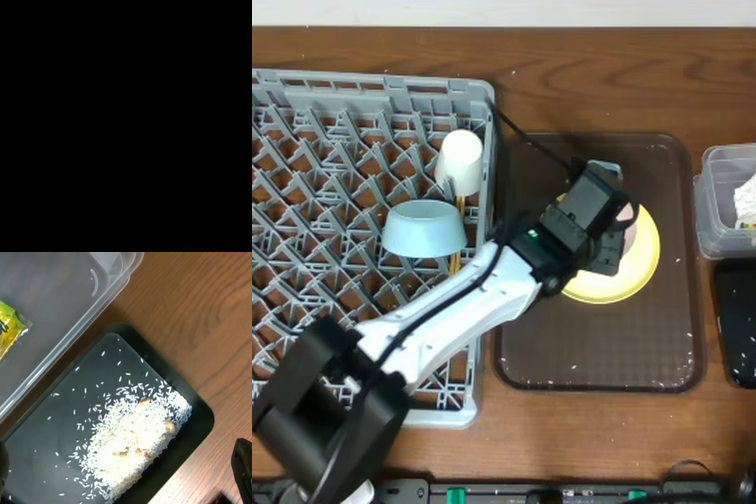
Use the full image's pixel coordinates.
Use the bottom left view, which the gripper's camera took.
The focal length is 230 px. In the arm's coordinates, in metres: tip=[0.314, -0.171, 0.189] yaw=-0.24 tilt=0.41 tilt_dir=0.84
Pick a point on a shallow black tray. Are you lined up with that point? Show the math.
Shallow black tray: at (193, 418)
Going straight down, the gripper lands at: (84, 393)
Gap right in the picture: about 0.152 m
Gap up in the picture: about -0.038 m
Picture right, in the arm's axes = (cos(yaw), sin(yaw)) = (cos(-0.24), sin(-0.24)) = (0.971, -0.238)
Picture up, in the arm's axes = (-sin(yaw), cos(yaw)) = (0.238, 0.971)
Move = gap right * picture right + gap up * picture up = 0.152 * (0.971, -0.238) + (-0.038) * (0.238, 0.971) = (0.139, -0.073) m
Goal = tip + move = (0.314, -0.171) + (0.139, -0.073) = (0.453, -0.244) m
Distance to move = sqrt(0.139^2 + (-0.073)^2) = 0.157 m
Lined up (within 0.02 m)? 0.157 >= 0.02, so no
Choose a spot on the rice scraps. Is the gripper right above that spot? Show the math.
Rice scraps: at (131, 435)
Going straight down, the gripper lands at: (84, 393)
Gap right in the picture: about 0.063 m
Gap up in the picture: about -0.059 m
Picture right, in the arm's axes = (cos(yaw), sin(yaw)) = (cos(-0.24), sin(-0.24)) = (0.971, -0.238)
Picture up, in the arm's axes = (-sin(yaw), cos(yaw)) = (0.238, 0.971)
Move = gap right * picture right + gap up * picture up = 0.063 * (0.971, -0.238) + (-0.059) * (0.238, 0.971) = (0.047, -0.072) m
Goal = tip + move = (0.314, -0.171) + (0.047, -0.072) = (0.361, -0.243) m
Distance to move = sqrt(0.047^2 + (-0.072)^2) = 0.086 m
Lined up (within 0.02 m)? 0.086 >= 0.02, so no
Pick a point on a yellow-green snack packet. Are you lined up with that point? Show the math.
Yellow-green snack packet: at (2, 325)
Going straight down, the gripper lands at: (84, 393)
Gap right in the picture: about -0.092 m
Gap up in the picture: about 0.080 m
Picture right, in the arm's axes = (cos(yaw), sin(yaw)) = (cos(-0.24), sin(-0.24)) = (0.971, -0.238)
Picture up, in the arm's axes = (-sin(yaw), cos(yaw)) = (0.238, 0.971)
Move = gap right * picture right + gap up * picture up = -0.092 * (0.971, -0.238) + 0.080 * (0.238, 0.971) = (-0.070, 0.100) m
Goal = tip + move = (0.314, -0.171) + (-0.070, 0.100) = (0.244, -0.071) m
Distance to move = sqrt((-0.070)^2 + 0.100^2) = 0.122 m
Lined up (within 0.02 m)? 0.122 >= 0.02, so no
